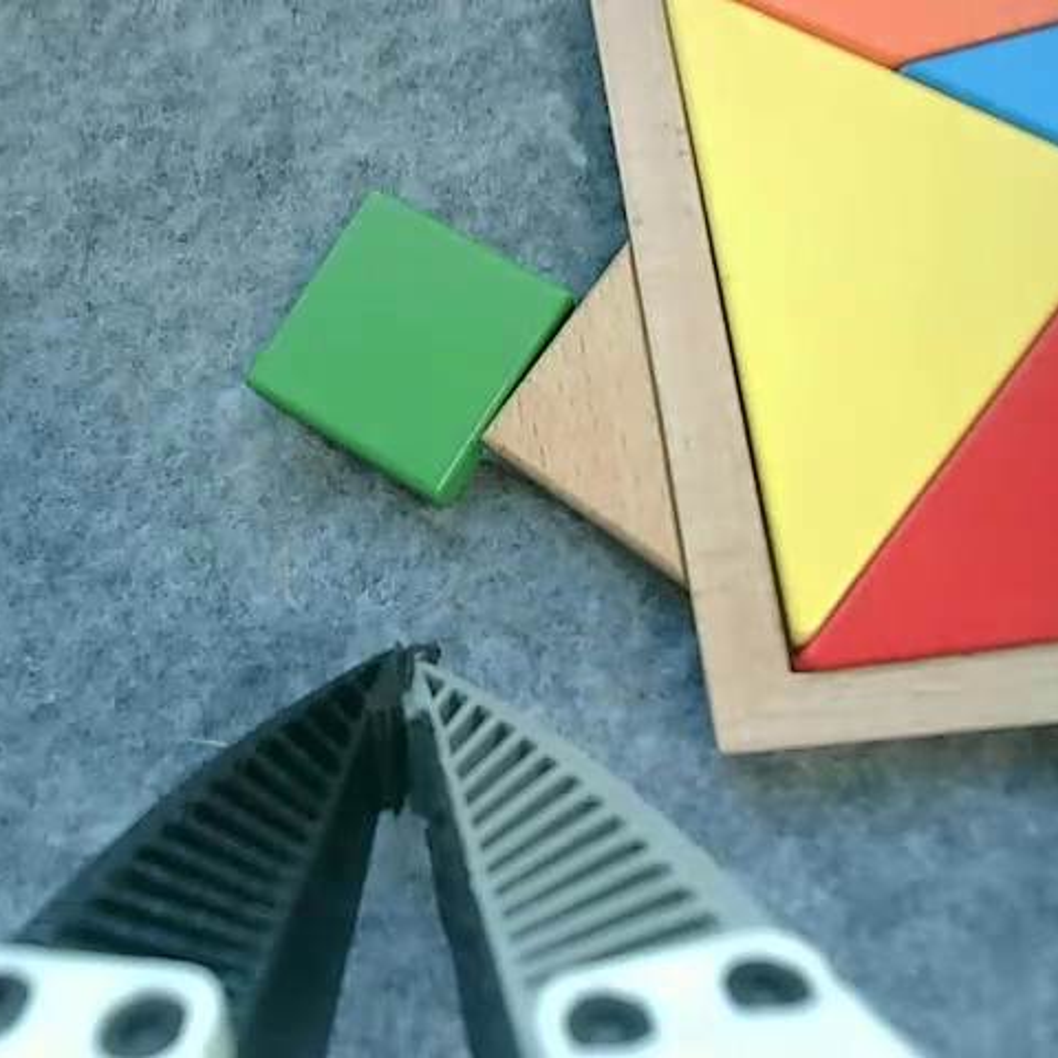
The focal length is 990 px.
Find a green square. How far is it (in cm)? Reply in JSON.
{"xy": [415, 329], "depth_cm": 14.1}
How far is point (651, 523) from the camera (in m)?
0.129
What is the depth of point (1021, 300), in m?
0.119
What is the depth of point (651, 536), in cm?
12.9
